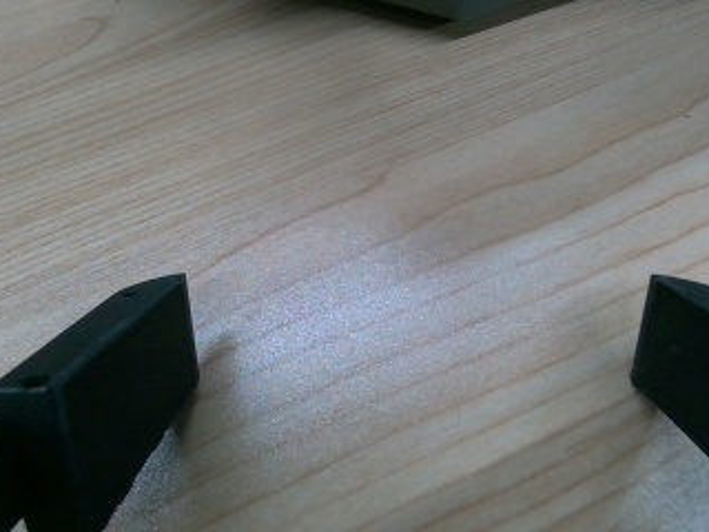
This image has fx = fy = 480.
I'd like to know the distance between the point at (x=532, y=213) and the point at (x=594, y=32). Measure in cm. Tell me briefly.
Close to 8.9 cm.

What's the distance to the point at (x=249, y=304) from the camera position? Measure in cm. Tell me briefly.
Somewhere near 13.3 cm.

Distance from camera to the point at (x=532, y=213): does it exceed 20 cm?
no

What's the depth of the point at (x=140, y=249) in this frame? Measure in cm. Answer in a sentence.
It's roughly 14.2 cm from the lens.

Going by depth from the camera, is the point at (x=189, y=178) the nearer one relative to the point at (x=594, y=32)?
yes

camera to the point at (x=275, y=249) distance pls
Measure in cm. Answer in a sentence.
The point at (x=275, y=249) sits about 14.1 cm away.

